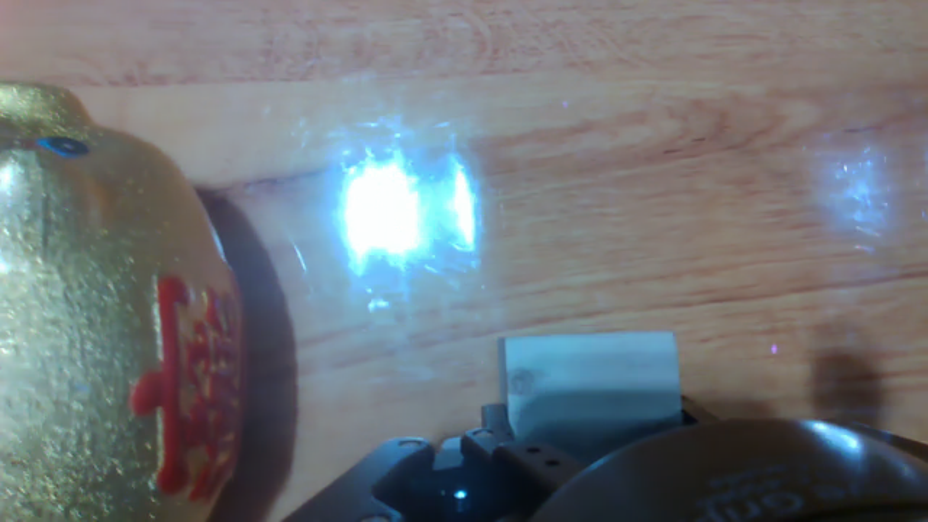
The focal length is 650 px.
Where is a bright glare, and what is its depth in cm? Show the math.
Position in the image: (382, 196)
Edges: (377, 161), (384, 253)
Size in pixels = sqrt((384 - 377)^2 + (253 - 161)^2) = 92 px
Actual size: about 3.8 cm
Depth = focal length * actual size / size in pixels = 650 * 3.8 / 92 = 26.8 cm
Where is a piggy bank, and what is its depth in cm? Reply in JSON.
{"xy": [123, 377], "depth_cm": 16.2}
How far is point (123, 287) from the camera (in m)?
0.166
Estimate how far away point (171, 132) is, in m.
0.265
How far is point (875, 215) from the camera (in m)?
0.265
